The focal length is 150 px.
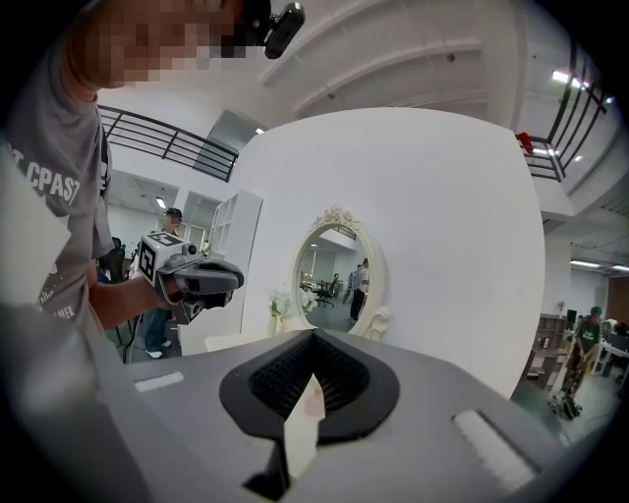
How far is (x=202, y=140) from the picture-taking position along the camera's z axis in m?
2.44

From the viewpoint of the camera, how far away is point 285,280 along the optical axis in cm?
93.1

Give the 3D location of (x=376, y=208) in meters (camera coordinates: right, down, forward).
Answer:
(0.284, -0.203, 0.621)

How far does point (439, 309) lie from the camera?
0.40 m

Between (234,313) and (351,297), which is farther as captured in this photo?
(234,313)

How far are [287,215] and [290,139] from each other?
98.3cm

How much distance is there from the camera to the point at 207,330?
4.176 ft

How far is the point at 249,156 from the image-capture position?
2.33 metres

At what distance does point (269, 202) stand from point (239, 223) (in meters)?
0.37

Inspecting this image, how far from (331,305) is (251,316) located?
0.89 m

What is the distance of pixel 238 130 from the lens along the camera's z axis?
3.07 metres

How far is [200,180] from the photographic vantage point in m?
2.58

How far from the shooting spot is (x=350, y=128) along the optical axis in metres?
0.81

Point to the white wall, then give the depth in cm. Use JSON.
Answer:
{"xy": [441, 226], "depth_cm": 43.7}

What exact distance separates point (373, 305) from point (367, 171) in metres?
0.64

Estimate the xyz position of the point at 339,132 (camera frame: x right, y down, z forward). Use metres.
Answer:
(0.185, -0.866, 0.873)

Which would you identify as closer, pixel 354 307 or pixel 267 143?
pixel 354 307

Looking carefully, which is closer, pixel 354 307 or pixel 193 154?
pixel 354 307
